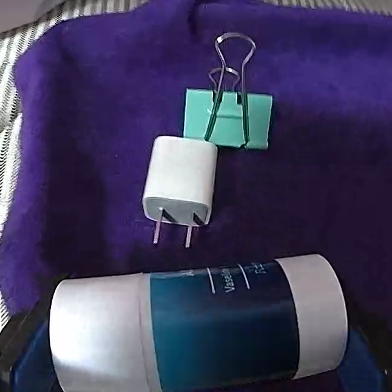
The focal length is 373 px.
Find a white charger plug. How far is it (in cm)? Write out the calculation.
Pixel: (180, 182)
Endpoints: (144, 187), (212, 195)
Size in the image = √((212 - 144)² + (195 - 187)²) = 68 px
Real size ≈ 2.6 cm
Distance from the camera = focal length × real size / size in the image = 373 × 2.6 / 68 = 14.3 cm
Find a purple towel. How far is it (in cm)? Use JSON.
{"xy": [355, 182], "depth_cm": 17.8}
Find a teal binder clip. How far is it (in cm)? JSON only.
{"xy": [231, 119], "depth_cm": 17.5}
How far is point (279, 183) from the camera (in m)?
0.175
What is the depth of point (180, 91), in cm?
19.2
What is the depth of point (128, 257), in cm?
15.4
